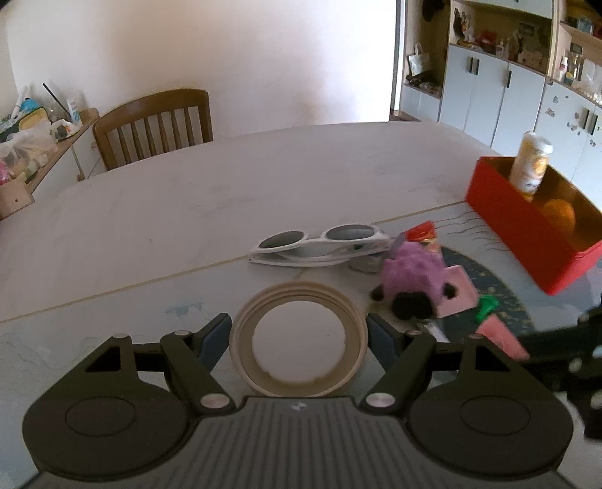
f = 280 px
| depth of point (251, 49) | 34 inches |
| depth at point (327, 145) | 17 inches |
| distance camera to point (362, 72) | 41 inches |
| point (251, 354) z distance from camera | 6 inches |
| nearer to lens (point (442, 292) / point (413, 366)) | point (413, 366) |
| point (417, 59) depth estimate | 89 inches |
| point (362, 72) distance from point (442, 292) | 48 inches |
